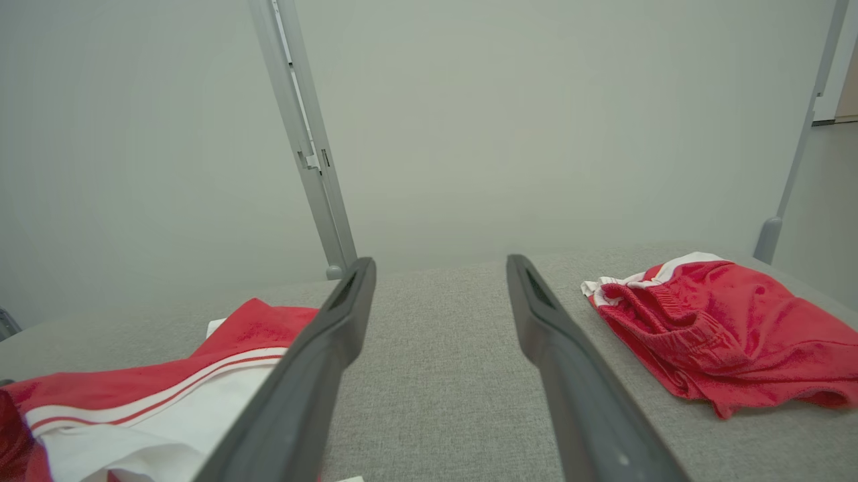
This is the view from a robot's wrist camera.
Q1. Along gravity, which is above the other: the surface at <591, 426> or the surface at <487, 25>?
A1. the surface at <487, 25>

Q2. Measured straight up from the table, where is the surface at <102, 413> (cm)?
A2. 4.7 cm

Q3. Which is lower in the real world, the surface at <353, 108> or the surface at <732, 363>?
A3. the surface at <732, 363>

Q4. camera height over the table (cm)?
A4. 20.9 cm

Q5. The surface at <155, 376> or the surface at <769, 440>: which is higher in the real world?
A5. the surface at <155, 376>

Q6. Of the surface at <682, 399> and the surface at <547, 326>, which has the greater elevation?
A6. the surface at <547, 326>

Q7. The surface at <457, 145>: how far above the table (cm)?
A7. 11.3 cm

